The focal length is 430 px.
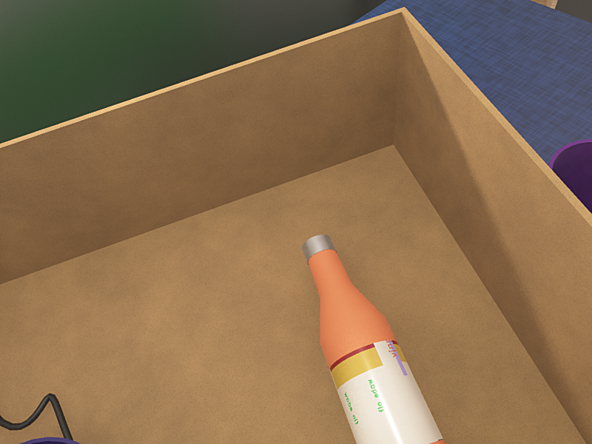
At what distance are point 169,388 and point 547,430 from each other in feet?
1.04

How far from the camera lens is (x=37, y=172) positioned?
0.38 metres

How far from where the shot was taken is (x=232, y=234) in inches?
18.61

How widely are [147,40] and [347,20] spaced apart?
897 millimetres

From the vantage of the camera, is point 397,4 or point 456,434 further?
point 397,4

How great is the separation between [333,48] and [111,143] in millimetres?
214

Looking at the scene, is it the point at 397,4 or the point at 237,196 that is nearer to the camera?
the point at 237,196

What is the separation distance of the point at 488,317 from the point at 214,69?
1612 mm

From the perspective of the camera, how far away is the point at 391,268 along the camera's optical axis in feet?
1.39

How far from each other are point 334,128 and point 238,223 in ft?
0.48

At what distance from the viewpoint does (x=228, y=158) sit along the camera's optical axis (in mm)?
441

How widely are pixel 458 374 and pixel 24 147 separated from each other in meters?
0.41

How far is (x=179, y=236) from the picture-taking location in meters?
0.48

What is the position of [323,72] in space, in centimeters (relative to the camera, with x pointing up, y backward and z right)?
(13.7, -39.2, 2.5)

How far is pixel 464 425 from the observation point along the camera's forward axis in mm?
341

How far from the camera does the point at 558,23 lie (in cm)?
58.3

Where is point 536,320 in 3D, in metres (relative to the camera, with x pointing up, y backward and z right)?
(-0.076, -0.330, 0.186)

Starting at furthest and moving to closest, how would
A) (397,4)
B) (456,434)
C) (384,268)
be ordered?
(397,4), (384,268), (456,434)

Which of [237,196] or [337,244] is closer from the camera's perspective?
[337,244]

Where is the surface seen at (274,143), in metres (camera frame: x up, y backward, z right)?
(0.082, -0.444, -0.022)

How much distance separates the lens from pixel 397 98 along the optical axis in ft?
1.47

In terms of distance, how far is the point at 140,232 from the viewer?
48.9 cm

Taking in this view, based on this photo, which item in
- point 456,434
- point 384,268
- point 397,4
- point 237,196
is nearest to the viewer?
point 456,434
